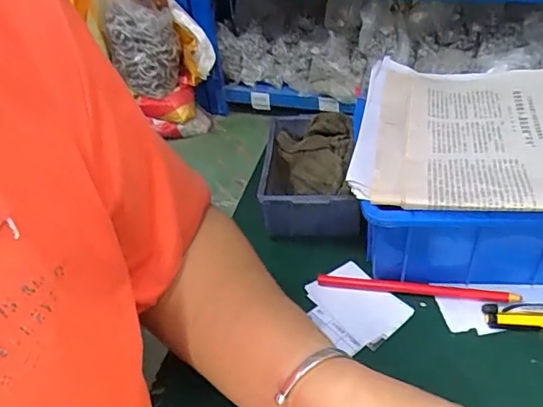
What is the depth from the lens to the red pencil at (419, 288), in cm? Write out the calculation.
Edge pixels: (317, 280), (521, 298)
True size across the view ≈ 17.5 cm
Apparent size = √((521 − 317)² + (298 − 280)²) = 205 px
Focal length ≈ 490 px
Depth = focal length × true size / apparent size = 490 × 17.5 / 205 = 41.8 cm
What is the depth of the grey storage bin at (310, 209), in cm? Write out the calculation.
Edge pixels: (309, 115), (309, 238)
True size across the view ≈ 12.7 cm
Apparent size = 238 − 115 = 123 px
Depth = focal length × true size / apparent size = 490 × 12.7 / 123 = 50.6 cm
